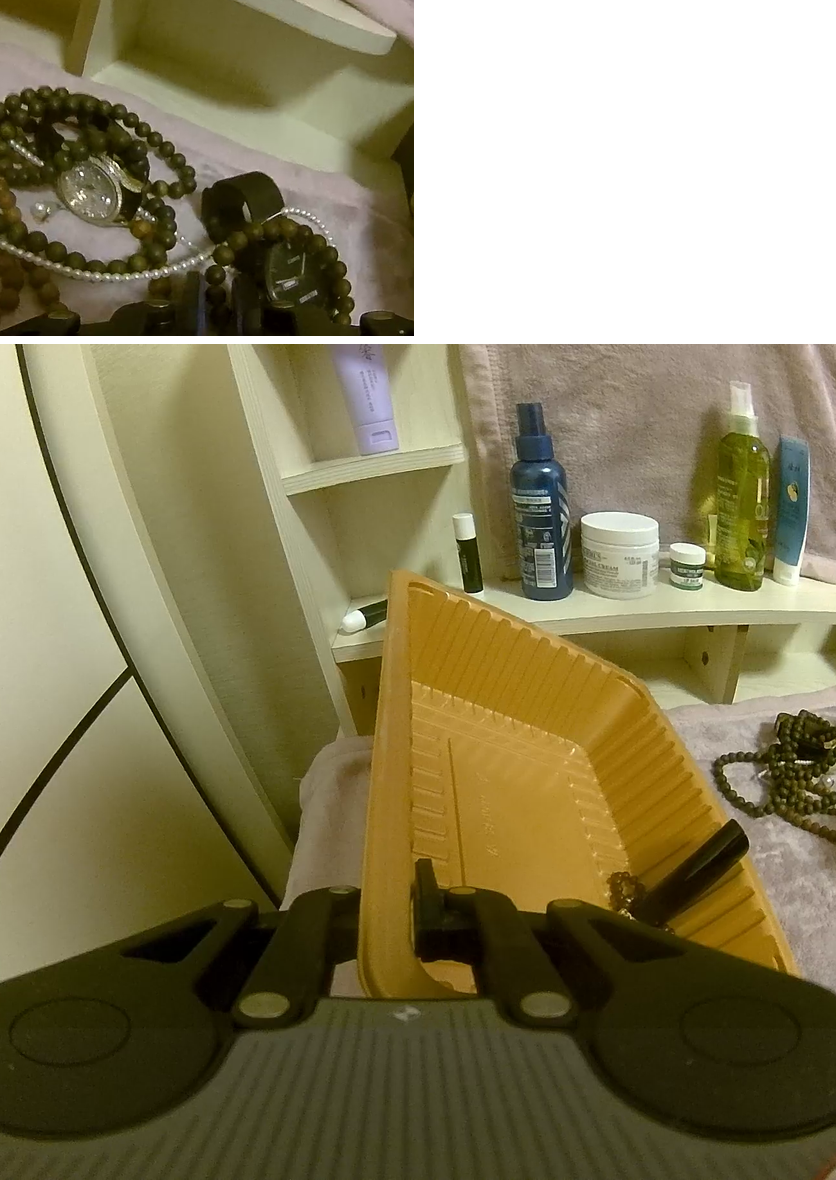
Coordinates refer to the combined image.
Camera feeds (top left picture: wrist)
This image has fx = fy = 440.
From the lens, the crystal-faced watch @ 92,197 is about 0.176 metres away.
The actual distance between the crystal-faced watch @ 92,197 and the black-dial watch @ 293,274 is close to 0.086 metres.
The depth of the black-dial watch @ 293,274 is 0.172 metres.
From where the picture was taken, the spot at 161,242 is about 0.178 metres away.
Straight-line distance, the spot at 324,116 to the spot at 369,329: 0.274 metres.
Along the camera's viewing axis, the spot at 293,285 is 0.170 metres out.
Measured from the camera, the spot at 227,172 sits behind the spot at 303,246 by 0.068 metres.
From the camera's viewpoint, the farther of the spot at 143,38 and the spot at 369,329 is the spot at 143,38.
